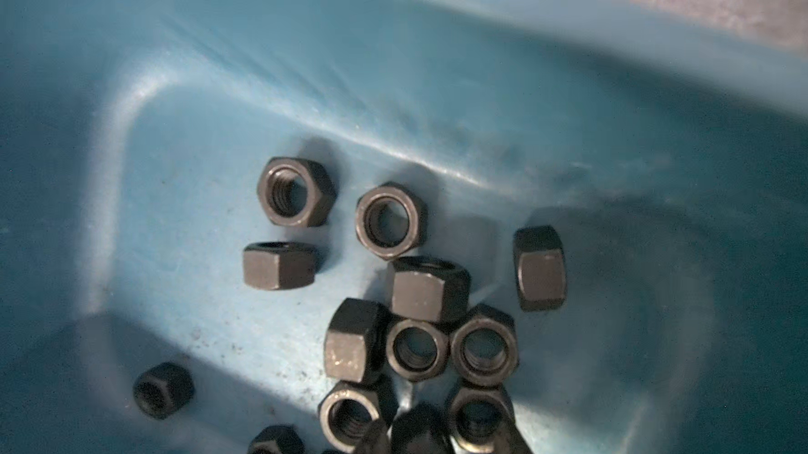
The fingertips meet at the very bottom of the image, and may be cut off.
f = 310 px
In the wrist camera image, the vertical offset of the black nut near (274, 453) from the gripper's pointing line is 2 centimeters down.
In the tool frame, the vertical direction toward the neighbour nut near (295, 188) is up.
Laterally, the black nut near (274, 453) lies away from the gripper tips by 6 centimeters to the left.
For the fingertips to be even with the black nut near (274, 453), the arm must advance 1 centimeter.
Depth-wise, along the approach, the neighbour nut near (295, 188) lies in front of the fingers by 4 centimeters.
